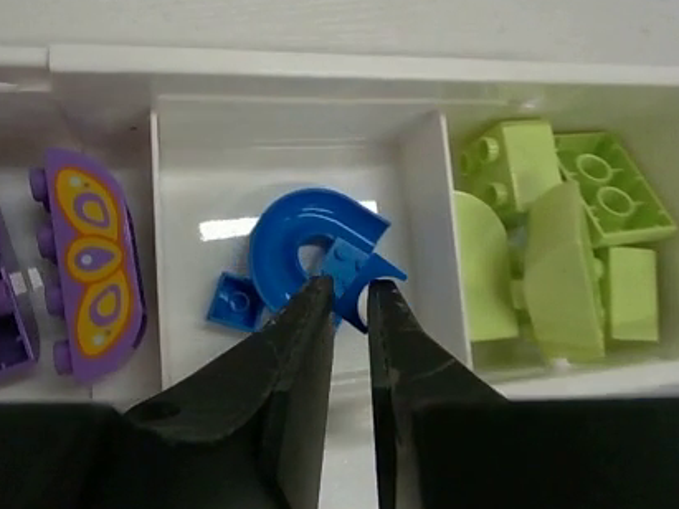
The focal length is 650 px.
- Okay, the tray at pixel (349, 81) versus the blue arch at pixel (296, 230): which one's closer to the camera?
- the tray
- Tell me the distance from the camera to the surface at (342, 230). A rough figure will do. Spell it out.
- eight inches
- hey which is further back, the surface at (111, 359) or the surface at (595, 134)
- the surface at (595, 134)
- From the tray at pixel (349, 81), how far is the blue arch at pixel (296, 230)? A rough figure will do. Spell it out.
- two inches
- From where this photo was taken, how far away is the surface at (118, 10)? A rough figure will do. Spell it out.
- nine inches
